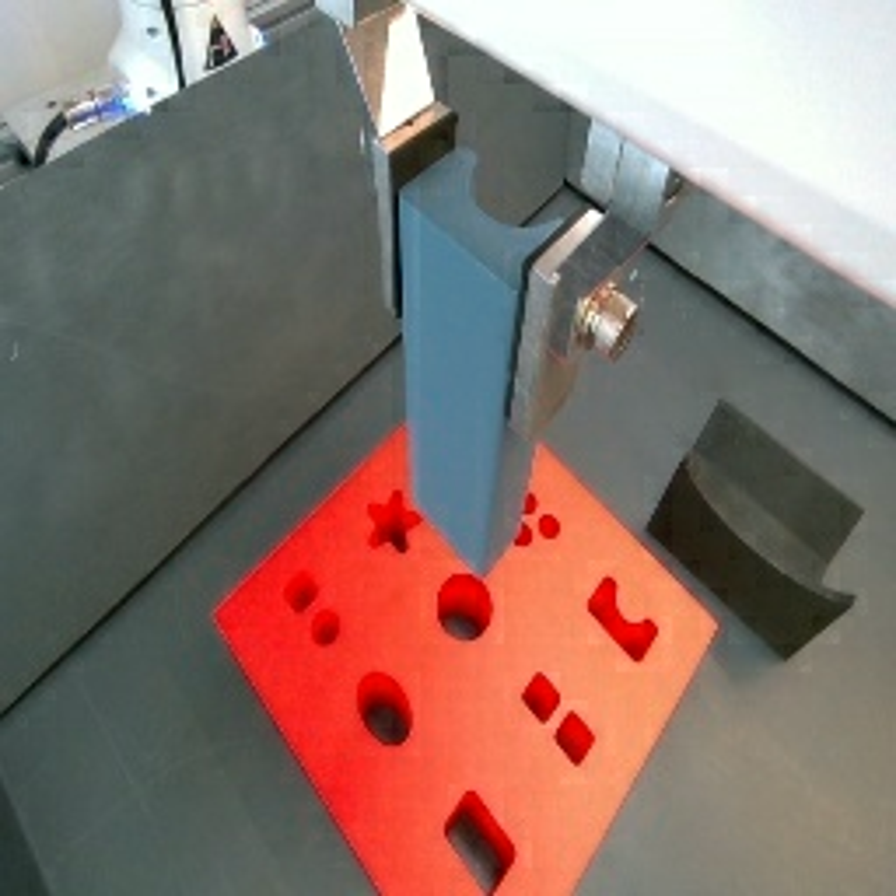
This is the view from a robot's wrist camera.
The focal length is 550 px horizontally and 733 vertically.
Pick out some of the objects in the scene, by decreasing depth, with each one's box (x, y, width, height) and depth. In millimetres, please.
- black curved block: [648, 402, 213, 256]; 440 mm
- red board with holes: [217, 430, 497, 466]; 314 mm

